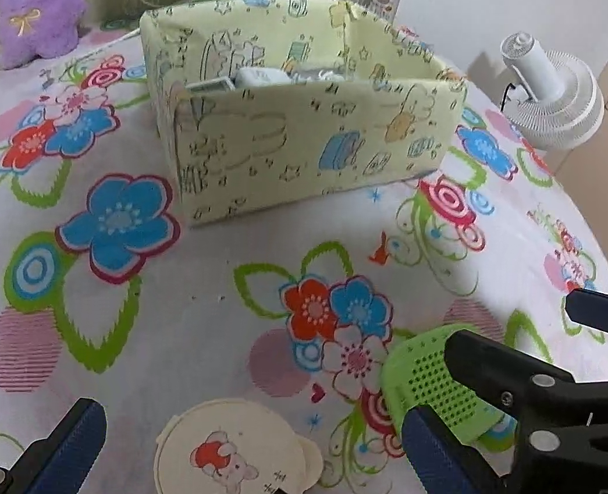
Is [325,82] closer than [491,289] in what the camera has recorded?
Yes

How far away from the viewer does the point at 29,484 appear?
0.162ft

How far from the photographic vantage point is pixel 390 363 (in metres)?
0.19

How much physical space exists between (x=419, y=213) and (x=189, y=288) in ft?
0.60

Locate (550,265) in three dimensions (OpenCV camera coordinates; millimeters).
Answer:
(238, 7, 284)

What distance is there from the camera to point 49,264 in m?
0.19

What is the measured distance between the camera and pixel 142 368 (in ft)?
0.55

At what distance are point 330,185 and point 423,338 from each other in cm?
11.8

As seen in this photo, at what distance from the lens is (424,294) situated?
0.23 m

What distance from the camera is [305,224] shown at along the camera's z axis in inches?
9.55

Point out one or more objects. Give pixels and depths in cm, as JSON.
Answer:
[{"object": "cream round lid", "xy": [233, 472], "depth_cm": 14.1}]

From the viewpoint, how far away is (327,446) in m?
0.17

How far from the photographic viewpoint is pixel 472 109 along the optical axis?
0.41m

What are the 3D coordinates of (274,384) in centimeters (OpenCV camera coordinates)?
(-1.5, 7.3, 18.0)

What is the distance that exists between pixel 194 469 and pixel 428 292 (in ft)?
0.60

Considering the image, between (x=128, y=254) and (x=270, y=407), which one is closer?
(x=270, y=407)

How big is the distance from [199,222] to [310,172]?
0.255 ft

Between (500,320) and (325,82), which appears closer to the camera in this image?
(325,82)
